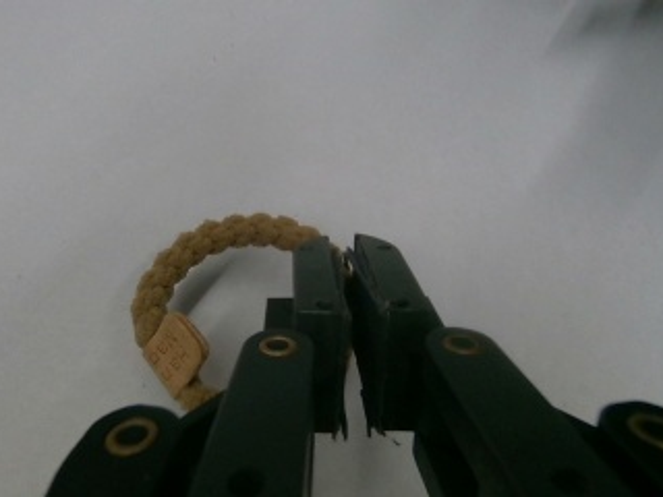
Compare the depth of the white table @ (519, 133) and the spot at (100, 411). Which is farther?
It would be the white table @ (519, 133).

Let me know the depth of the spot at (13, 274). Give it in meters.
It's roughly 0.124m from the lens.

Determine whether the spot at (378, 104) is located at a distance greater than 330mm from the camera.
no

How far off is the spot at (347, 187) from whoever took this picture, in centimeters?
Looks like 14.7cm.

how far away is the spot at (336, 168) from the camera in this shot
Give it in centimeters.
Close to 14.9cm.

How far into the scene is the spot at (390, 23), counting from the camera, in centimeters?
Roughly 18.1cm from the viewpoint.

